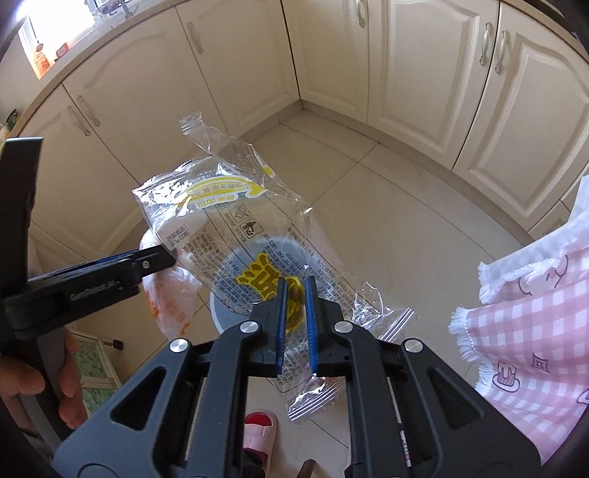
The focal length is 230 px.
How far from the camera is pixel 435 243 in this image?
662 millimetres

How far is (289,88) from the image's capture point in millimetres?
961

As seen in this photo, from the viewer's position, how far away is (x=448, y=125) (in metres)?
0.578

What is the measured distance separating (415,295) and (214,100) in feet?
3.233

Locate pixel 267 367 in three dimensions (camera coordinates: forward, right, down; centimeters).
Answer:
(6.4, -0.9, 4.6)

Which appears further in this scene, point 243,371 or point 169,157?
point 169,157

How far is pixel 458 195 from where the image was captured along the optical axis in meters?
0.732

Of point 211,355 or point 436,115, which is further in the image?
point 436,115

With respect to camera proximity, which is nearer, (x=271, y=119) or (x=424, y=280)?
(x=424, y=280)

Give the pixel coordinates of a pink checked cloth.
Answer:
[534, 324]

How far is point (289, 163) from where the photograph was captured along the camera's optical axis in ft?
3.062

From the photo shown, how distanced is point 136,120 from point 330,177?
2.471 feet

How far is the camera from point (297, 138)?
1013mm

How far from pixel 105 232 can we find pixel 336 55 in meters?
1.167

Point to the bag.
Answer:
[169, 294]

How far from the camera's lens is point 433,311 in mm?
558

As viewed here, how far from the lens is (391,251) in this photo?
2.225ft

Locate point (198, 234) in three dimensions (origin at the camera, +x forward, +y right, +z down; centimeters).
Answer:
(12.1, -5.5, 0.4)

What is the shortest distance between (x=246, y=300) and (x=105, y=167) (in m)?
0.815
